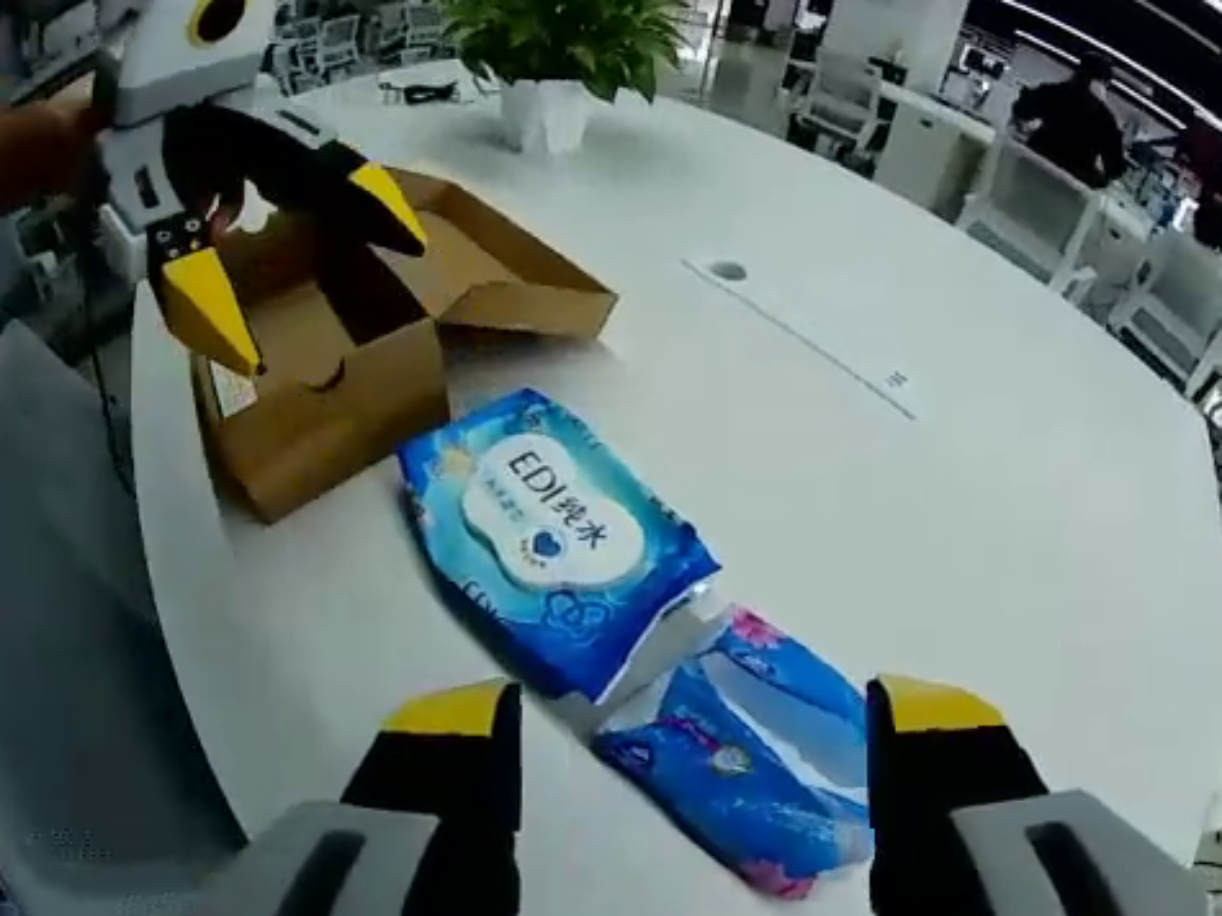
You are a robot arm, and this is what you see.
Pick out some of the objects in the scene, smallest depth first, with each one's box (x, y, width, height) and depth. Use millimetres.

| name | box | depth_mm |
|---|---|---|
| blue wet wipes pack | [592, 610, 280, 288] | 207 |
| blue wet wipes pack | [399, 389, 319, 311] | 281 |
| brown cardboard box | [193, 170, 422, 352] | 397 |
| white office chair | [957, 131, 142, 170] | 1548 |
| white office chair | [798, 51, 84, 103] | 2735 |
| white office chair | [399, 3, 46, 64] | 4145 |

